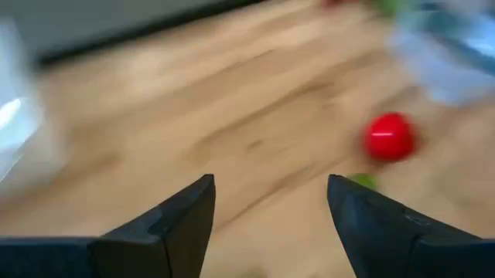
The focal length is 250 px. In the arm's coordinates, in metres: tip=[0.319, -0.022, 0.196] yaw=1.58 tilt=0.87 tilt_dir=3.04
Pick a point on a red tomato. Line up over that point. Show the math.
Red tomato: pixel (389, 136)
Spot straight below the gripper: (235, 245)
Gap right in the picture ~ 0.191 m
Gap up in the picture ~ 0.126 m
Picture right, in the arm's axes = (cos(yaw), sin(yaw)) = (cos(1.58), sin(1.58)) = (-0.009, 1.000)
Picture up, in the arm's axes = (-sin(yaw), cos(yaw)) = (-1.000, -0.009)
Move = gap right * picture right + gap up * picture up = 0.191 * (-0.009, 1.000) + 0.126 * (-1.000, -0.009) = (-0.128, 0.190) m
New position = tip + move = (0.319, -0.022) + (-0.128, 0.190) = (0.191, 0.168) m
Length of the move = sqrt((-0.128)**2 + 0.190**2) = 0.229 m
Lined up before moving (within 0.02 m)? 0.229 >= 0.02, so no
